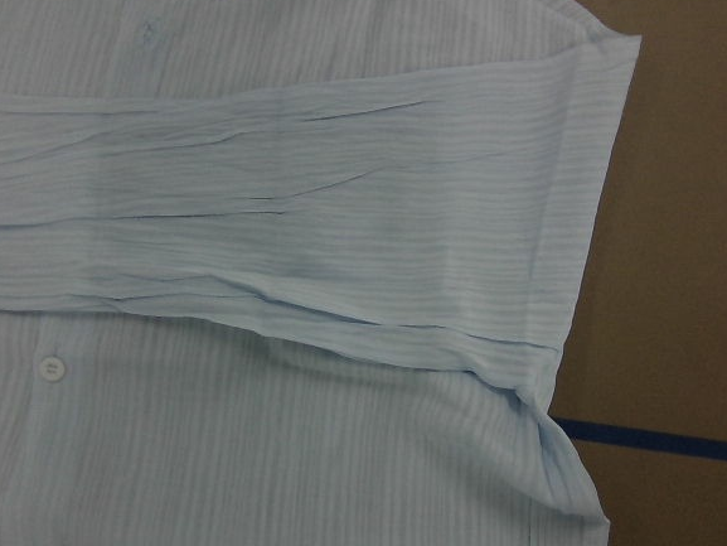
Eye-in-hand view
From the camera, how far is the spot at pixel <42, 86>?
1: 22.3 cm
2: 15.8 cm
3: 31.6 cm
3
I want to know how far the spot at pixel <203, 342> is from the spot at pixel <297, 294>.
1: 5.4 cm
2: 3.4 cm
1
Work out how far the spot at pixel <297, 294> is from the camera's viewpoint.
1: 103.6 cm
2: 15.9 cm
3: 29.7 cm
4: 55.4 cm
3
